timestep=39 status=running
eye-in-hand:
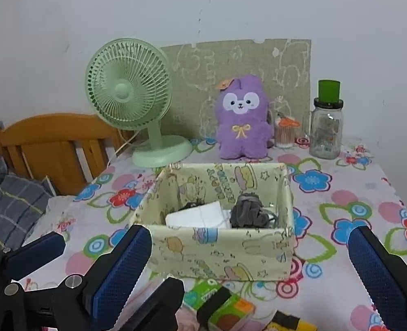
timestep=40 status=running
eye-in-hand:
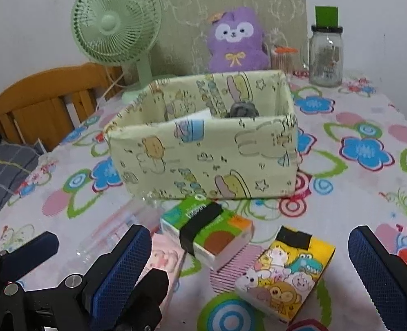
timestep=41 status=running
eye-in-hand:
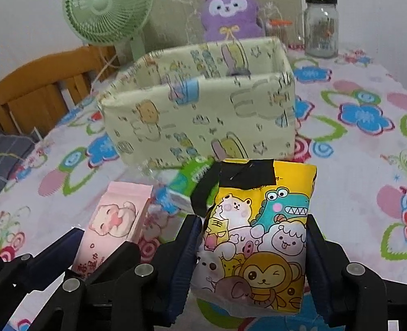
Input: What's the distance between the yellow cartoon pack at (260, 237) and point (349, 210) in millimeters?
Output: 135 mm
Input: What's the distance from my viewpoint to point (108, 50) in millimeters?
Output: 667 mm
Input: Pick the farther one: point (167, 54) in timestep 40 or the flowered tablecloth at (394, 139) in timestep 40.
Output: point (167, 54) in timestep 40
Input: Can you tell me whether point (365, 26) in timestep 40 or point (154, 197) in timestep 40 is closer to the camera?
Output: point (154, 197) in timestep 40
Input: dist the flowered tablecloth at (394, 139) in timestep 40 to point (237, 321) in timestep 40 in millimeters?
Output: 338 mm
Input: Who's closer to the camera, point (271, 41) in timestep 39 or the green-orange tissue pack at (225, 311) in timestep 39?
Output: the green-orange tissue pack at (225, 311) in timestep 39
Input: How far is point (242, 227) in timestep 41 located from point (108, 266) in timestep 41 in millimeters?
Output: 68 mm
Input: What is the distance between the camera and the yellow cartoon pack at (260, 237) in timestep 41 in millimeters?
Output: 100 mm
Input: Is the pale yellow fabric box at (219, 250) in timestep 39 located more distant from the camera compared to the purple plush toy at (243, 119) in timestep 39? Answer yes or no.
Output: no
